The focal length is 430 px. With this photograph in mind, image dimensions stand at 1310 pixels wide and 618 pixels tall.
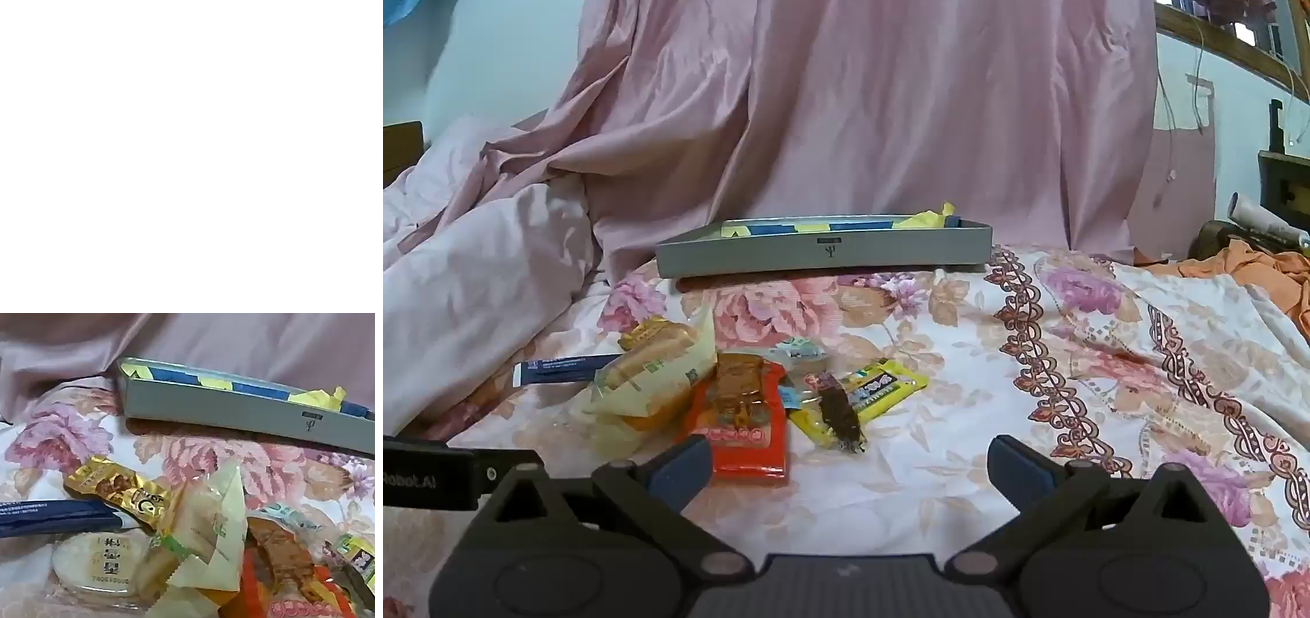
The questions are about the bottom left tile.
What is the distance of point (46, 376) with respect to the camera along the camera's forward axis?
0.49m

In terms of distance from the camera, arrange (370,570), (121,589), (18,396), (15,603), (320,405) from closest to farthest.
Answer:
1. (15,603)
2. (121,589)
3. (370,570)
4. (18,396)
5. (320,405)

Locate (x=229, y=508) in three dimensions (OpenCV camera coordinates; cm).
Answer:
(2.9, 2.9, 28.9)

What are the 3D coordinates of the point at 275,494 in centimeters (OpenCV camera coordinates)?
(8.7, 2.7, 41.5)

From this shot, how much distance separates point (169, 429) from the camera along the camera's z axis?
1.350 ft

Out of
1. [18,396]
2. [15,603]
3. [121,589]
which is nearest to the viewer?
[15,603]

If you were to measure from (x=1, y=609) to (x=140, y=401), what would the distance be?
21.5 centimetres

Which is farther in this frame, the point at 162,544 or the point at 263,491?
the point at 263,491

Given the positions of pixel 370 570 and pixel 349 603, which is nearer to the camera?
pixel 349 603

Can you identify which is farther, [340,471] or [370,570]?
[340,471]

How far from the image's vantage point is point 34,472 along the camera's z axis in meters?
0.37

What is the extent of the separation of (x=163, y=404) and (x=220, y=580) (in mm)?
196

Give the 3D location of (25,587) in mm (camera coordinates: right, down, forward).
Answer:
(-101, 73, 244)

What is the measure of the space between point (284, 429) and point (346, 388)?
15.19 inches

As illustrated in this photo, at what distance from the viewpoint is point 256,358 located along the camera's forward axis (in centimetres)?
66.6

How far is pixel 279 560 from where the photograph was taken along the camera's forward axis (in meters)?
0.28

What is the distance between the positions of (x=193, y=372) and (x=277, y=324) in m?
0.17

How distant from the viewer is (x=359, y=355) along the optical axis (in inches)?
27.63

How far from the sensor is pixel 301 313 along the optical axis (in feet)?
2.10

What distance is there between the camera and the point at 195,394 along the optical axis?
380mm

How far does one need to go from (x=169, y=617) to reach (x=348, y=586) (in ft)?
0.50

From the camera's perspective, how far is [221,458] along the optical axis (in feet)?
1.34

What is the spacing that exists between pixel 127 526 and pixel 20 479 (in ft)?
0.37
